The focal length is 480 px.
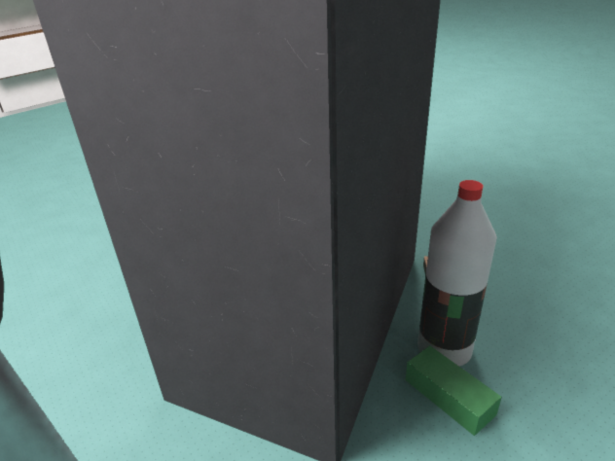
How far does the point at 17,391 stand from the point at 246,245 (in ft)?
0.824

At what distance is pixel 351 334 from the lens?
1.924 ft

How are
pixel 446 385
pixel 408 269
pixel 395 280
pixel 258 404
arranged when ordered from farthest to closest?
pixel 408 269, pixel 395 280, pixel 446 385, pixel 258 404

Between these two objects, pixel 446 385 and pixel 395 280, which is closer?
pixel 446 385

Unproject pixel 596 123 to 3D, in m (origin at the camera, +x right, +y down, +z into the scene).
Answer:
(0.904, -0.338, 1.574)

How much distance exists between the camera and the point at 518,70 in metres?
2.065

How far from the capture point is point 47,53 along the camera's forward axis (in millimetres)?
1882

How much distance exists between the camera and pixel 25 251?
1117 millimetres

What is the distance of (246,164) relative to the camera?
0.438 m

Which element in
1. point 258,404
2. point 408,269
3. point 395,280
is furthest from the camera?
point 408,269

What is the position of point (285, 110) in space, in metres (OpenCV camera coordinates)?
(-0.018, -0.098, 0.392)

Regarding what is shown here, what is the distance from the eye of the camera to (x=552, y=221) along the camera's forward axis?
1130mm

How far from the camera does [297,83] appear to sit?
0.376 meters

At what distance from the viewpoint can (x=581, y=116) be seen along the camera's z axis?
1.626m

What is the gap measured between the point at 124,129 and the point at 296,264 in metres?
0.220

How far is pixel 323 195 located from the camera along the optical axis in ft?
1.392

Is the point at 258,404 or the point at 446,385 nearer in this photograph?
the point at 258,404

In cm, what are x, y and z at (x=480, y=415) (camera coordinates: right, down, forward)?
(23.3, 25.2, 67.2)

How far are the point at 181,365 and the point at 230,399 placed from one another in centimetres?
8.4

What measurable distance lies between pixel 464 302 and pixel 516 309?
239 millimetres

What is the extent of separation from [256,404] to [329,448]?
11.2cm

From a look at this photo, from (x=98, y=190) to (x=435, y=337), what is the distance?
54.4 cm

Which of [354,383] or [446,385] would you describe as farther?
[446,385]
